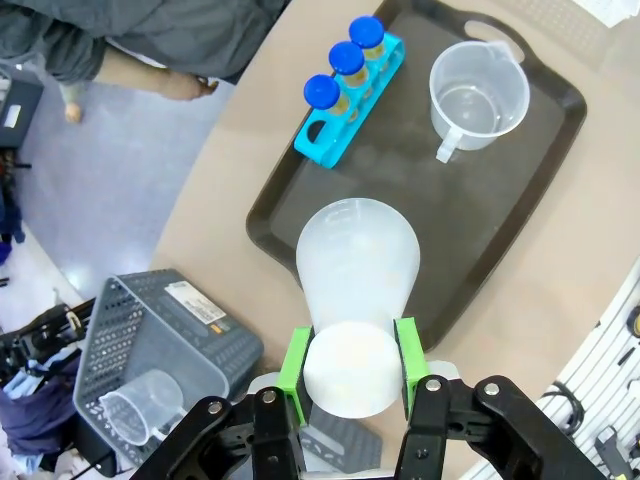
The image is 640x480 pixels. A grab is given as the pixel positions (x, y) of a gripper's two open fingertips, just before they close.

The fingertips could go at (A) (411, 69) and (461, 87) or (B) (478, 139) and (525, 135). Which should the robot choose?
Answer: A

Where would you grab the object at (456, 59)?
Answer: [[493, 108], [539, 109]]

